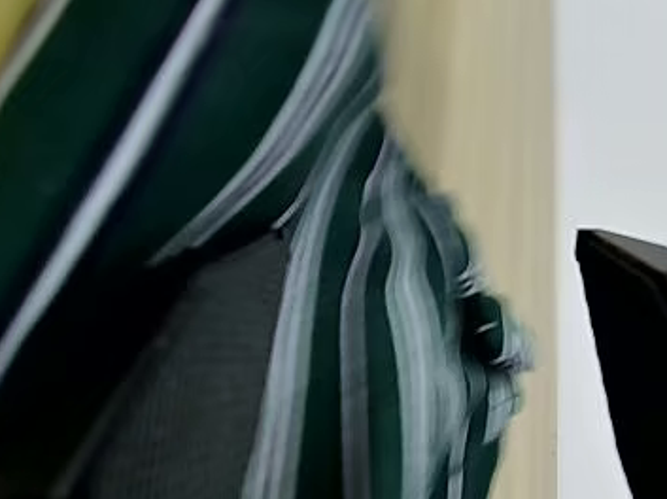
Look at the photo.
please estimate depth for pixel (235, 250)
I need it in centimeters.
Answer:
I'd say 8.4 cm.
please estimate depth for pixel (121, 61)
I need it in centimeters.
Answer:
I'd say 8.9 cm.
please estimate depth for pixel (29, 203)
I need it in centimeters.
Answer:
I'd say 7.7 cm.
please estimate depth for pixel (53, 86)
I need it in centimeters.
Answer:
I'd say 8.2 cm.
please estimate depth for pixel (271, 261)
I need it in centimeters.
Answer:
I'd say 9.2 cm.
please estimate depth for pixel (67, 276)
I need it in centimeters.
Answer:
I'd say 7.9 cm.
